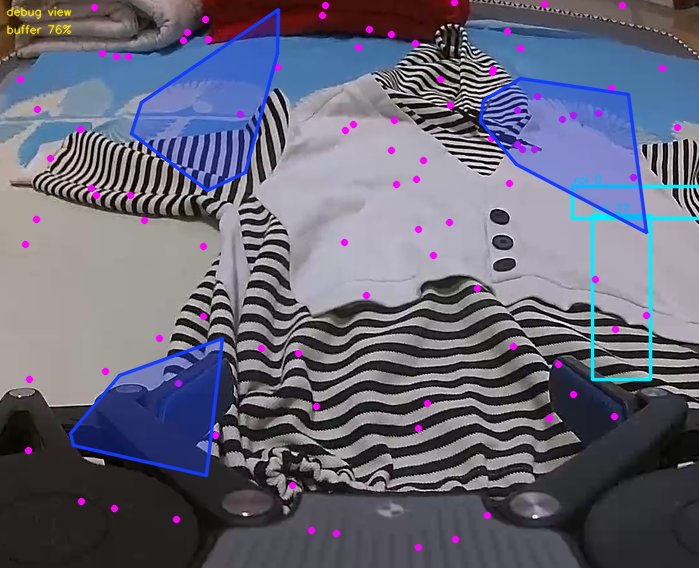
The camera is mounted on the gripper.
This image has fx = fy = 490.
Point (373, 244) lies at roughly 43 cm from the camera.
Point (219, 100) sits 70 cm from the camera.
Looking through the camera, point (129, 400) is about 9 cm away.
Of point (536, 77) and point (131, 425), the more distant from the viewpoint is point (536, 77).
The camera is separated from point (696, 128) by 66 cm.
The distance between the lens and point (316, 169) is 53 cm.
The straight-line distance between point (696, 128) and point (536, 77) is 31 cm.
